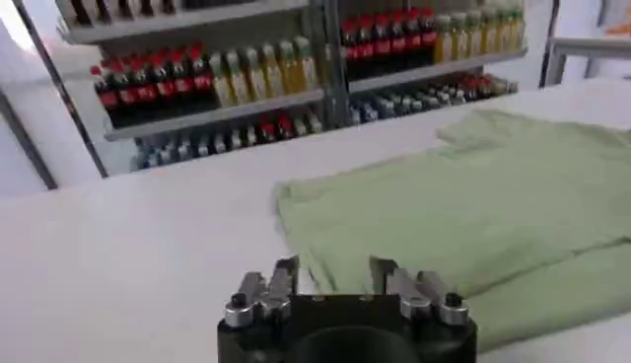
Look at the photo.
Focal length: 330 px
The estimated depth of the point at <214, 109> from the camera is 131.6 cm.
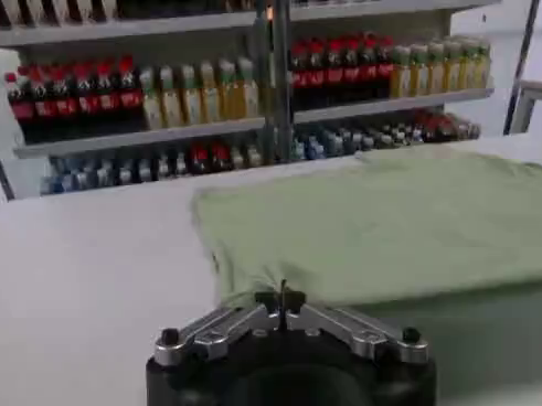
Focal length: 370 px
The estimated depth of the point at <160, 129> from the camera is 132.2 cm.
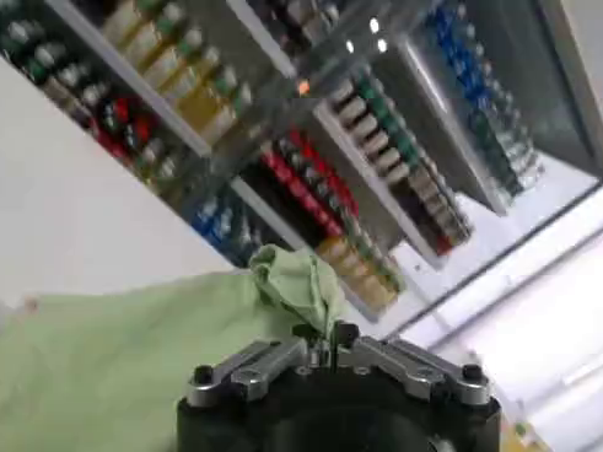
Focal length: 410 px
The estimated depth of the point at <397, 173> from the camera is 148.9 cm.
